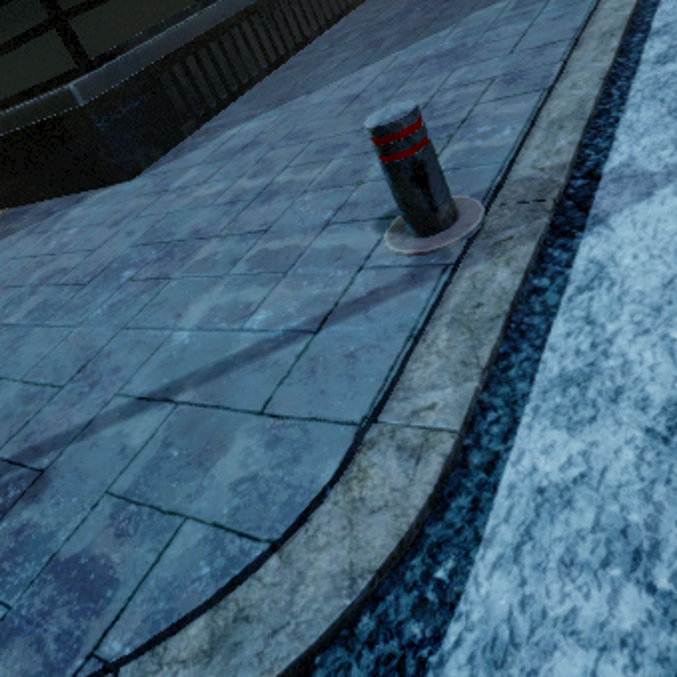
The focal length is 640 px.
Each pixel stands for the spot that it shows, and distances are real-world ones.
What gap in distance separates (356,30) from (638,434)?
269 inches

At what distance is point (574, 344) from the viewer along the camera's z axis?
2069mm

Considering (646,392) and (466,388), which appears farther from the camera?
(466,388)

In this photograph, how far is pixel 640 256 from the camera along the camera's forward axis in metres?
2.22

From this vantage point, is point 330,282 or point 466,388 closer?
point 466,388

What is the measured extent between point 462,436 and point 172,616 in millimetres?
910

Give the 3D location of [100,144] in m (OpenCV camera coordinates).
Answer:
(-2.21, -1.80, 5.55)

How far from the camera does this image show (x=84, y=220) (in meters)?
5.24

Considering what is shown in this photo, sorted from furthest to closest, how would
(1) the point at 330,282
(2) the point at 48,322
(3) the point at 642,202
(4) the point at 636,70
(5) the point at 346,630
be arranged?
(2) the point at 48,322 > (4) the point at 636,70 > (1) the point at 330,282 > (3) the point at 642,202 > (5) the point at 346,630

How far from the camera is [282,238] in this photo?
334cm

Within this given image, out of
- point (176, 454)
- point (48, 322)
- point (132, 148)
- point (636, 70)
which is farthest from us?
point (132, 148)

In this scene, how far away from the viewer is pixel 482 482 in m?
1.83

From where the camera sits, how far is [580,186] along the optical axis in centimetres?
275

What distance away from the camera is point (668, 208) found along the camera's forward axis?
7.75 ft

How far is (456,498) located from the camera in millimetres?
1818

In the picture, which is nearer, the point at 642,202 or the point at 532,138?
the point at 642,202

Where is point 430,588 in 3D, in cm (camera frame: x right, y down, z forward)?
(21, 57, 166)

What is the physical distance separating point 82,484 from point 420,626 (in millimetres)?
1340

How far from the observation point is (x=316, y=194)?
3642mm

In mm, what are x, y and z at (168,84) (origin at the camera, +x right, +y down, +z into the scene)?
(-1727, -2574, 6026)

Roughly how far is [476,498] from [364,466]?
0.32 metres

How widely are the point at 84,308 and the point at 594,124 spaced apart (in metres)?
2.94

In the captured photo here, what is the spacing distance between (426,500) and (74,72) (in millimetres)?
5653
